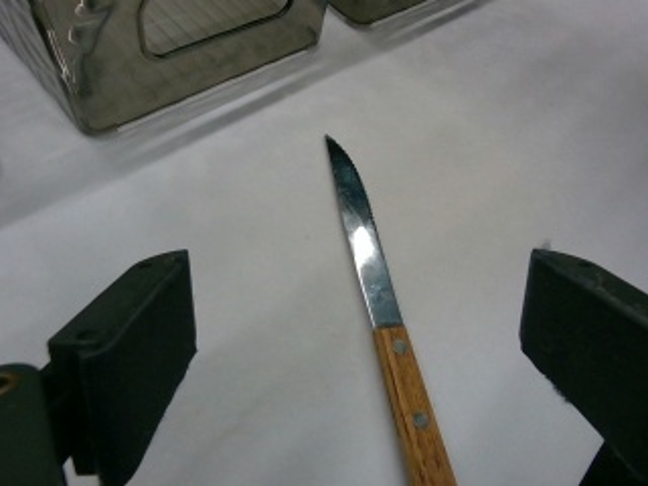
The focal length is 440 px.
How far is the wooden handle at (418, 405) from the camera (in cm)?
15.8
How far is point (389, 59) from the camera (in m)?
0.278
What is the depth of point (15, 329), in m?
0.157
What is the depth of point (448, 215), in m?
0.221
